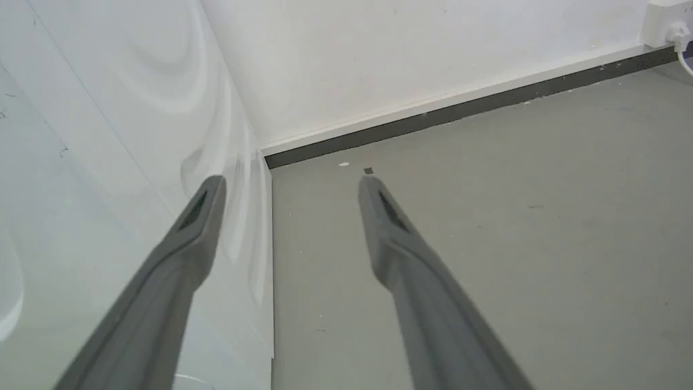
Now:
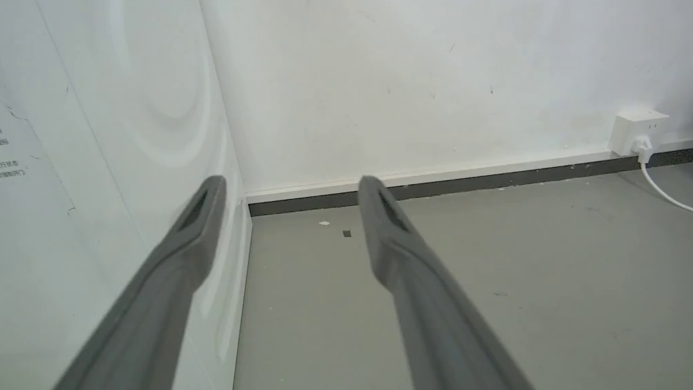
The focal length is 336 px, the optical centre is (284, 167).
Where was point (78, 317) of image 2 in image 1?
[101, 270]
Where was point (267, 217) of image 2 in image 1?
[286, 168]
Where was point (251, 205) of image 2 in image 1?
[267, 157]
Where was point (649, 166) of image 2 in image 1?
[686, 55]
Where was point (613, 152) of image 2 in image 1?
[646, 45]
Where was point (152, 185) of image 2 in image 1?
[155, 131]
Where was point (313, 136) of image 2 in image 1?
[320, 75]
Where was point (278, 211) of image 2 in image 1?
[297, 160]
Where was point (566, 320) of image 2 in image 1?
[610, 224]
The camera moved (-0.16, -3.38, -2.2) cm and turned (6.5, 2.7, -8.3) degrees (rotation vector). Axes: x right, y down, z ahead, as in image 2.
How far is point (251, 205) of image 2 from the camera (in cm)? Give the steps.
Match in image 1: (267, 157)
Lens distortion: small
Corrected for the turn = (267, 157) rotated by (-6.5, -2.7, 8.3) degrees = (250, 192)
Disparity in y = 192 - 205 = -13 px
Pixels from centre = 192 - 167 = 25 px
Depth = (focal length * move down - pixels from centre * move ahead) / disparity = (336 * (-3.38) - 25 * (-2.2)) / (-13) = (-1135.68 - (-55)) / (-13) = -1080.68 / (-13) = 83.1 cm
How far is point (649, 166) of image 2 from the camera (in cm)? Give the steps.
Match in image 1: (686, 55)
Lens distortion: too large to triangulate
Estimated depth ~ 77.6 cm
